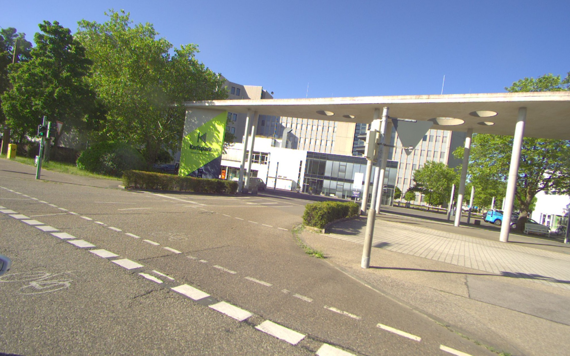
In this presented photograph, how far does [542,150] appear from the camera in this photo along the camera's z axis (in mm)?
25381

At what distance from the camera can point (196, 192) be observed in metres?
21.9

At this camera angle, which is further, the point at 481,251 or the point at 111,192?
the point at 111,192

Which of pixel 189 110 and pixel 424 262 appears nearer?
pixel 424 262

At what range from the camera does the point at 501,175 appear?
33630 mm

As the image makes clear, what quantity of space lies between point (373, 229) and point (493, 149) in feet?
91.8

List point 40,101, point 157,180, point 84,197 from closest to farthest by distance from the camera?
1. point 84,197
2. point 157,180
3. point 40,101

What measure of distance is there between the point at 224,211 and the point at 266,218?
1961mm

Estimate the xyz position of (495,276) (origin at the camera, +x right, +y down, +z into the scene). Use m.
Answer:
(4.99, 2.09, 6.98)

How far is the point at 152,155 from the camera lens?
35673 mm

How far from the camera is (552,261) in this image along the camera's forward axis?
1251 cm

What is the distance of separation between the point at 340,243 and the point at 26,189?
12253 mm

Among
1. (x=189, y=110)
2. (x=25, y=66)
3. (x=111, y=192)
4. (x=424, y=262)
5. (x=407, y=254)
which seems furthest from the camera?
(x=189, y=110)

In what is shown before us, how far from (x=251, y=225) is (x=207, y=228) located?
2277 millimetres

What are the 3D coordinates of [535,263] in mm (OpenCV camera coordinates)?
(9287, 2771, 10904)

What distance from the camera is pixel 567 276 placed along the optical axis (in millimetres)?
8607

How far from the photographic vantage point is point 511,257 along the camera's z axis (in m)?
11.7

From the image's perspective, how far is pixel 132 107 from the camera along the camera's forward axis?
92.5ft

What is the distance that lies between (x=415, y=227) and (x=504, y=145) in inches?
617

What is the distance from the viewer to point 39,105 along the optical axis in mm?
20761

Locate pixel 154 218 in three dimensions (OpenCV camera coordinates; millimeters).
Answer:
(-4112, 962, 9129)

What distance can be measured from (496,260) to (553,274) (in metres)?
1.61

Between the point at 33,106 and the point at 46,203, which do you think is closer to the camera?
the point at 46,203
